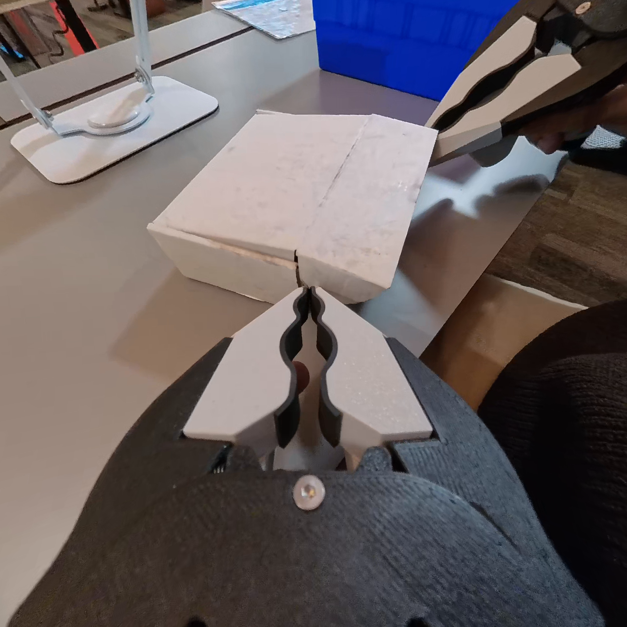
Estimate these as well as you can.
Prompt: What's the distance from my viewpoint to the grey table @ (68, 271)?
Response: approximately 22.3 centimetres

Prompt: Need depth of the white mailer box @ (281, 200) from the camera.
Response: approximately 16.3 centimetres

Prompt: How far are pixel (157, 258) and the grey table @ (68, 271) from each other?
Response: approximately 7.5 centimetres

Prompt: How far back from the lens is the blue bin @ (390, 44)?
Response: approximately 31.9 centimetres

